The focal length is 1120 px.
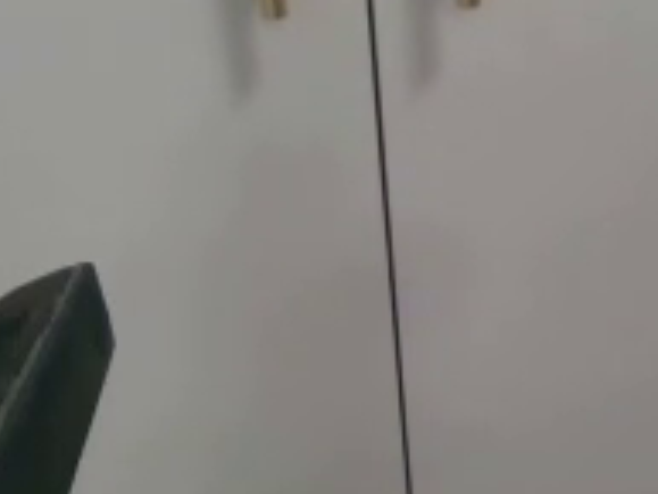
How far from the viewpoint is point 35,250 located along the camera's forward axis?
56.8 cm

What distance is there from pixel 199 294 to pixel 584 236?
205mm

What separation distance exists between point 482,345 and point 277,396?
12.0 centimetres

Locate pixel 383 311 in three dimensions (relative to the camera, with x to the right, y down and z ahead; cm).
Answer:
(3.0, 3.6, 60.3)

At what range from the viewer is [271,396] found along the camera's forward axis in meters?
0.64

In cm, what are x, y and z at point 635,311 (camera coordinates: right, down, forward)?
(17.3, 3.6, 60.9)

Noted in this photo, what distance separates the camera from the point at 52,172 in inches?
21.43

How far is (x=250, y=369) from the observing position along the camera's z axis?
622 millimetres

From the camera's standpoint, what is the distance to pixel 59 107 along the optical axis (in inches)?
20.73

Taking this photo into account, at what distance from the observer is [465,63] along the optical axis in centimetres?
52.2

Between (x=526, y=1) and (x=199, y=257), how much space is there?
207mm

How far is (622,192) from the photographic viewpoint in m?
0.56

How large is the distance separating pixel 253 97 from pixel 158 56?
0.151 feet

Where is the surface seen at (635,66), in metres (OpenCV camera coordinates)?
(0.146, -0.086, 0.524)

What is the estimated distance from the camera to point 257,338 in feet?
2.00

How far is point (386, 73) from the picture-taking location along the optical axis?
0.52 metres
